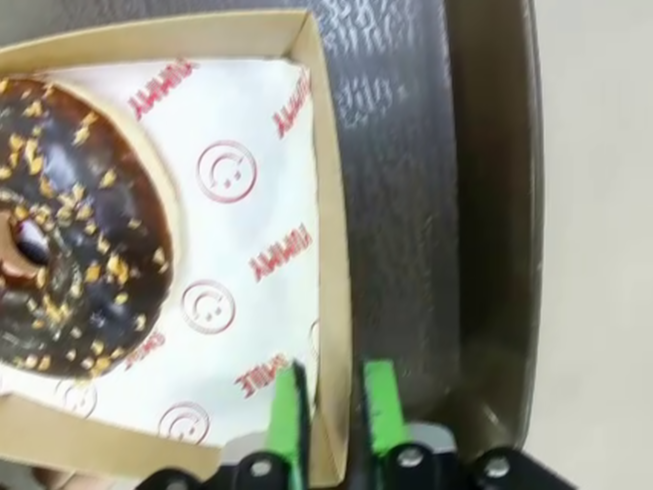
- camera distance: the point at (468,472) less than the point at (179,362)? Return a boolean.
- True
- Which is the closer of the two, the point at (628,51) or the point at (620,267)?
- The point at (628,51)
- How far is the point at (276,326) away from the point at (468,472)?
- 74 millimeters
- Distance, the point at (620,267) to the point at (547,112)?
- 145 millimeters
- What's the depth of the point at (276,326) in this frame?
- 155 millimeters
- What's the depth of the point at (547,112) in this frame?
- 374 millimeters
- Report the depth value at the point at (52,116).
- 124 millimeters
